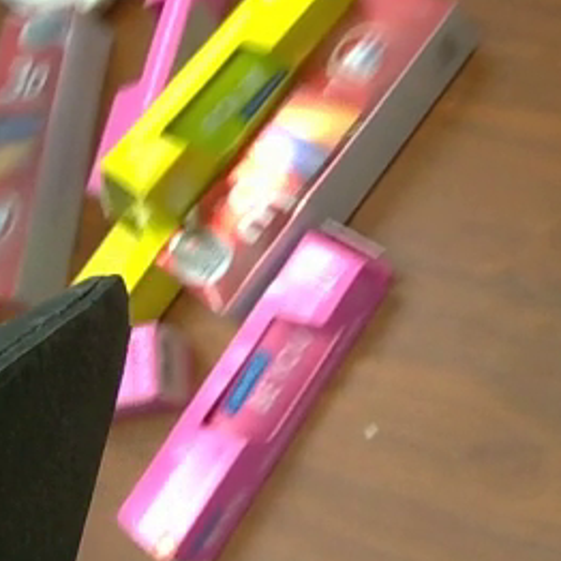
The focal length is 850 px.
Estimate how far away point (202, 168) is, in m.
0.423
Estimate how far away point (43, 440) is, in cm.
11.2
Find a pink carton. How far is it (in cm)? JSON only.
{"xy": [240, 420], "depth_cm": 38.6}
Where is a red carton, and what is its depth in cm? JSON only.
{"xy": [11, 238], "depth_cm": 46.3}
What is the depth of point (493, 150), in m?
0.433
